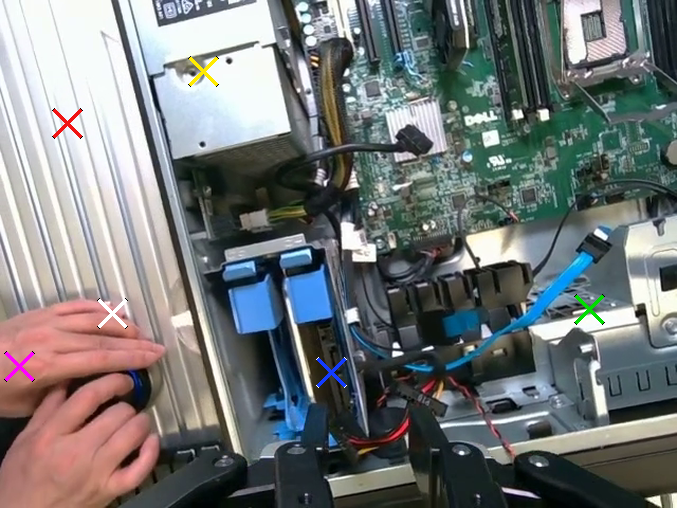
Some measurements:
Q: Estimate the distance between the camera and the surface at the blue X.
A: 23.8 cm
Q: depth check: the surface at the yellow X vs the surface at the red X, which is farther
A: the surface at the red X
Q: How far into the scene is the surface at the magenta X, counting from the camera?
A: 32.2 cm
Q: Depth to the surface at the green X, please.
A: 29.4 cm
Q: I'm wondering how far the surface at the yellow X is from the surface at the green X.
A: 29.2 cm
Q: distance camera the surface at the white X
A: 38.5 cm
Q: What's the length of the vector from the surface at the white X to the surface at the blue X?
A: 25.3 cm
